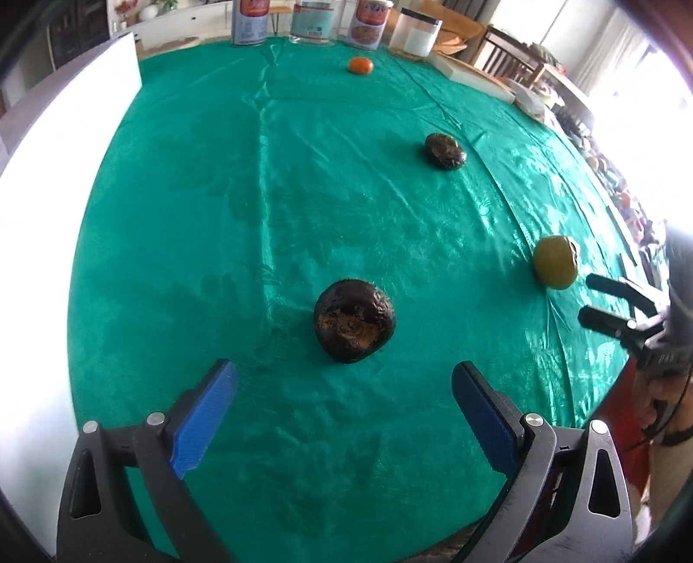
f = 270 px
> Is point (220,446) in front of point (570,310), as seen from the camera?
Yep
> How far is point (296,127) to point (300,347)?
Roughly 192 millimetres
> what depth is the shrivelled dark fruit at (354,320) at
Roughly 125 millimetres
